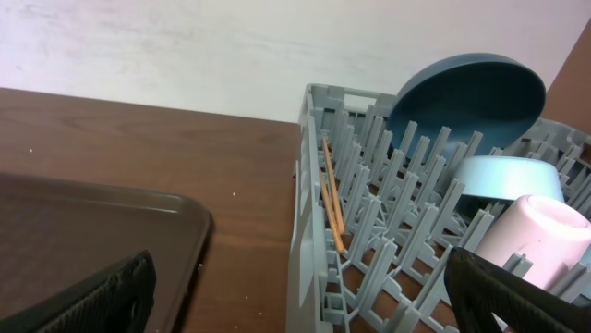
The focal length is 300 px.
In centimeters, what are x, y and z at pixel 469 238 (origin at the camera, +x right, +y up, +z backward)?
(17.1, -7.0, -28.8)

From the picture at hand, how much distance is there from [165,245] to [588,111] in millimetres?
702

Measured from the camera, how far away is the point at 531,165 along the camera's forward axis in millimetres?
316

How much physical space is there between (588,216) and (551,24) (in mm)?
349

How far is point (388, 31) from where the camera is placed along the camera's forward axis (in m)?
0.538

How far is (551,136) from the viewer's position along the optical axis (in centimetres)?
52.2

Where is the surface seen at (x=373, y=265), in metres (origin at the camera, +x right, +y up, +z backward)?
(0.064, -0.080, -0.237)

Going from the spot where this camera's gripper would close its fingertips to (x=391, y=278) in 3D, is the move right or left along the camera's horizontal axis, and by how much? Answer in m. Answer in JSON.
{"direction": "right", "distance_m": 0.092}

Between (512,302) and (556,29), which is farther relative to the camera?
(556,29)

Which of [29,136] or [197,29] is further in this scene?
[197,29]

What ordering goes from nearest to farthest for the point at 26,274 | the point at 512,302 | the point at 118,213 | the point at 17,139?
the point at 512,302 < the point at 26,274 < the point at 118,213 < the point at 17,139

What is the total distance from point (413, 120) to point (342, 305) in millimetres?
318

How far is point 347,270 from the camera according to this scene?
0.303m

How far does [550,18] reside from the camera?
0.532 metres

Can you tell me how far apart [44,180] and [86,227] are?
109mm

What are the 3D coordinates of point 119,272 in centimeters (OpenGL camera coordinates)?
(-4.5, -2.8, -7.8)

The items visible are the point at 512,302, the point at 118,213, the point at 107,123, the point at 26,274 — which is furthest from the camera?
the point at 107,123

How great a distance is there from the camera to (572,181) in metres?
0.463

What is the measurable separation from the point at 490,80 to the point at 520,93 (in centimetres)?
4.2

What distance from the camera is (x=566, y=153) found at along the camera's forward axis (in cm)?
47.3

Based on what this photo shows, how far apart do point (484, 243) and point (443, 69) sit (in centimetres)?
20.8

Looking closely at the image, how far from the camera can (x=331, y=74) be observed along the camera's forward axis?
57.4cm

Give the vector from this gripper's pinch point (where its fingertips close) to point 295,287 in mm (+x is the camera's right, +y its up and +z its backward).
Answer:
(3, -63, -147)

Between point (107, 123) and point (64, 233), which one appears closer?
point (64, 233)

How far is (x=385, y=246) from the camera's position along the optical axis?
22.3 centimetres

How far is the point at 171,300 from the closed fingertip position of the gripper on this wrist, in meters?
0.206

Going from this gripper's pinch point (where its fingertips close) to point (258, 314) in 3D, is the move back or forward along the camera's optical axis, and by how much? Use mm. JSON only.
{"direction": "forward", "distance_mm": 163}
